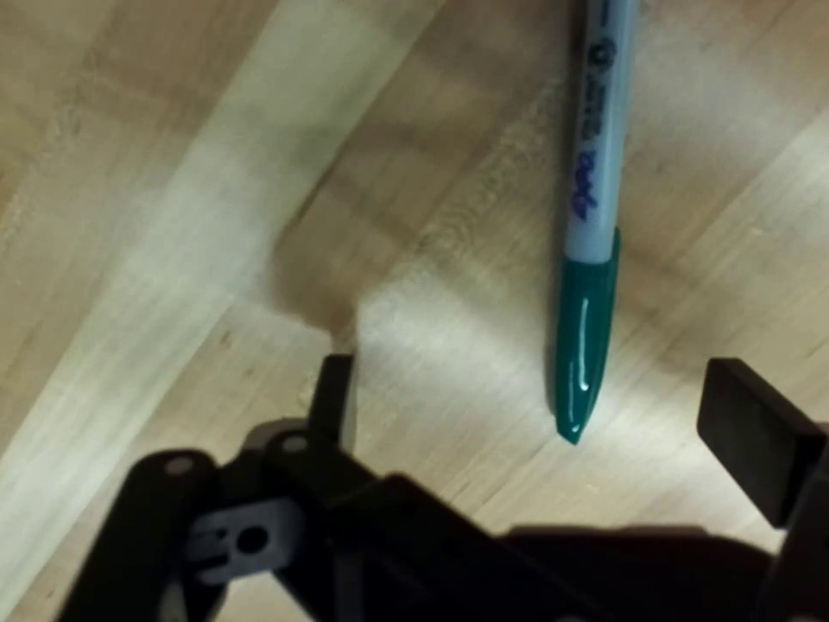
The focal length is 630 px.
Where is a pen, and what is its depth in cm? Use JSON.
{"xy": [594, 182], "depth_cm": 13.6}
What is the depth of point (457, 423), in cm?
17.1
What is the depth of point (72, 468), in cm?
17.6
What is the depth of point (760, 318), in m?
0.159
